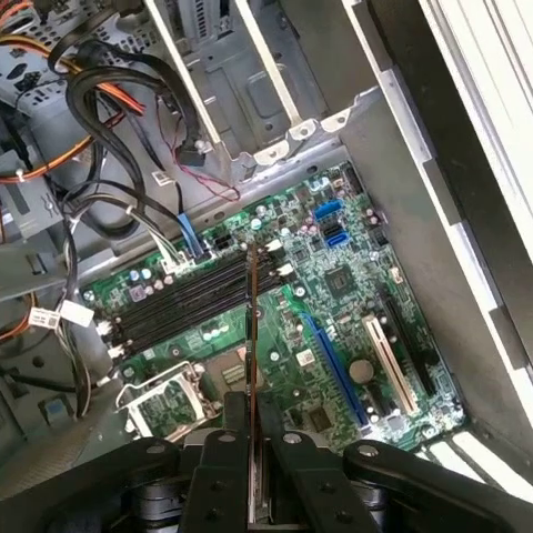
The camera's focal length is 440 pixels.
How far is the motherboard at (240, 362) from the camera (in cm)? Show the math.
Real span ≈ 24.9 cm
Edge pixels: (126, 409), (412, 292)
Span in pixels = √((412 − 126)² + (409 − 292)²) = 309 px
Distance = focal length × real span / span in pixels = 440 × 24.9 / 309 = 35.5 cm
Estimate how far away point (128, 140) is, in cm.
36.2
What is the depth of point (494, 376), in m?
0.288
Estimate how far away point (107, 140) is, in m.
0.301
